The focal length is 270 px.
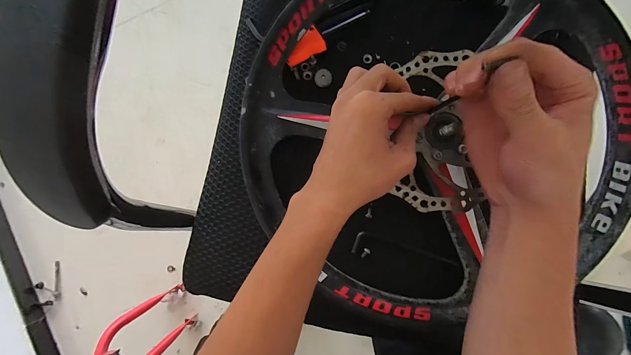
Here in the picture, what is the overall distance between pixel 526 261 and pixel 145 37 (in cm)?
105.3

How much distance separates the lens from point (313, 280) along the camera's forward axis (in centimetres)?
22.6

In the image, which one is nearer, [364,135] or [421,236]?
[364,135]

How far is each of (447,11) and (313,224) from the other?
36.9cm

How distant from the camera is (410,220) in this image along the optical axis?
1.053ft

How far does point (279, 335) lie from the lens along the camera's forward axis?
0.215 metres

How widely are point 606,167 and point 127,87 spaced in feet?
3.396

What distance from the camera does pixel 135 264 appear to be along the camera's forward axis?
2.651 feet

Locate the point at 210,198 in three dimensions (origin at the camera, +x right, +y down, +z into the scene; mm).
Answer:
(-130, 26, 337)

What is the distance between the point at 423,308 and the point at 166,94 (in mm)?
915

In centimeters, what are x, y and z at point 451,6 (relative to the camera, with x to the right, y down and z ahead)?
(18.8, -23.5, 37.4)

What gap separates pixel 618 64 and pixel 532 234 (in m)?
0.228

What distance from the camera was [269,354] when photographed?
21.1 cm

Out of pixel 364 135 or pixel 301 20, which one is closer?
pixel 364 135

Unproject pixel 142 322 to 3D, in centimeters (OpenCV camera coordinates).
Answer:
(-44.5, 37.2, 69.6)

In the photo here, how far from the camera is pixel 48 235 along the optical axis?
79.4 cm

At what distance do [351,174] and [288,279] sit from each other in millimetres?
94

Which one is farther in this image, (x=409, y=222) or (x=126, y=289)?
(x=126, y=289)

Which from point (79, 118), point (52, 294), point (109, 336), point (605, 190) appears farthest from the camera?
point (52, 294)

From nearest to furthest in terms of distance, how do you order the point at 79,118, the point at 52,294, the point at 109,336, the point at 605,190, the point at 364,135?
1. the point at 79,118
2. the point at 364,135
3. the point at 605,190
4. the point at 109,336
5. the point at 52,294

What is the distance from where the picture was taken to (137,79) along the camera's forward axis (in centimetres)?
81.8

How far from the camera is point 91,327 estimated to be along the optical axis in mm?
785

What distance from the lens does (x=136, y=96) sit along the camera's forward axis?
815 mm
